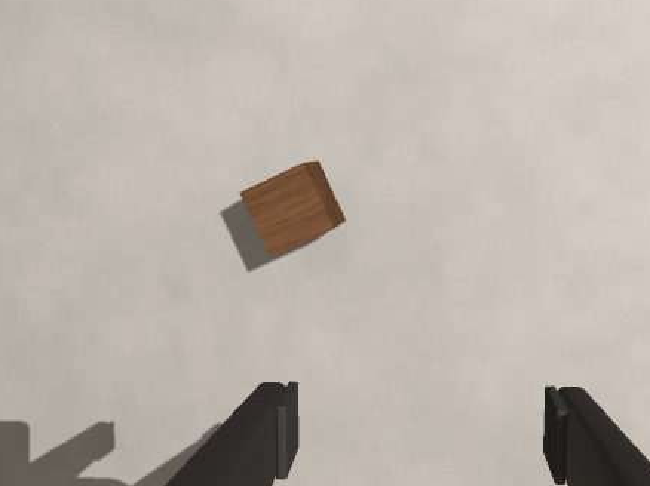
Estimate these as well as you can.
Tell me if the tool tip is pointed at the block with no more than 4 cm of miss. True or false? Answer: False
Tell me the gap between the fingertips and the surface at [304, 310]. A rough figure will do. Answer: Roughly 26 cm
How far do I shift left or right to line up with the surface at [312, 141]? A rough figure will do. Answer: Left by 6 cm
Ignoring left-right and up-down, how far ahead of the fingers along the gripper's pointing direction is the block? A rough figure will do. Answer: Roughly 21 cm
